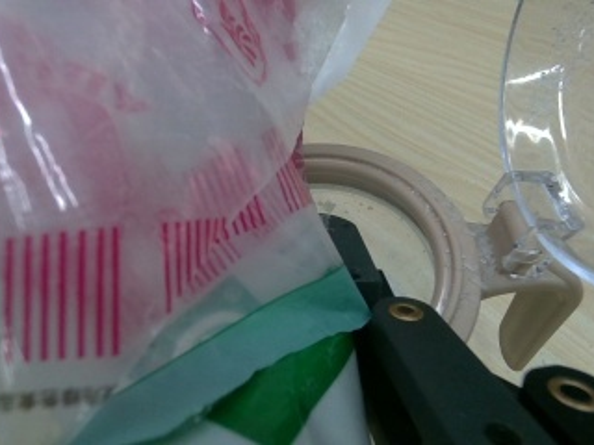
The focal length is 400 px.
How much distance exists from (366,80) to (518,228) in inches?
9.35

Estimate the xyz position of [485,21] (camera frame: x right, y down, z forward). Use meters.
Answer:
(0.159, -0.170, 0.345)

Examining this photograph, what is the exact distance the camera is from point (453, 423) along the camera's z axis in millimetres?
49

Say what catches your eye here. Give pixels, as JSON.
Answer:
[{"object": "bag", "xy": [127, 214]}, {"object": "green strip", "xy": [258, 369]}]

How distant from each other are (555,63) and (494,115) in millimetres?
194

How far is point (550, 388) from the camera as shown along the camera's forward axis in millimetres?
57

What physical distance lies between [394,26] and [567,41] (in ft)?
0.97

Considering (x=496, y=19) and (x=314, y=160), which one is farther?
(x=496, y=19)

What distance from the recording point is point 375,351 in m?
0.07

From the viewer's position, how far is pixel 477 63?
0.31 metres

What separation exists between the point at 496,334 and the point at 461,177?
0.10 metres

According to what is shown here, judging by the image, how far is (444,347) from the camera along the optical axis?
6.3cm

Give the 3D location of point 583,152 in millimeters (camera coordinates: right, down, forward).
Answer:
(167, -41, 242)

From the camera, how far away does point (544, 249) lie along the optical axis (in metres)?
0.09

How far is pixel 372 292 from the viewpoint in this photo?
0.08 m

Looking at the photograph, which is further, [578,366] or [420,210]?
[578,366]

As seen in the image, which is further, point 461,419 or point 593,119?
point 593,119

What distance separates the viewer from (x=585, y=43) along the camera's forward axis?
0.291 feet
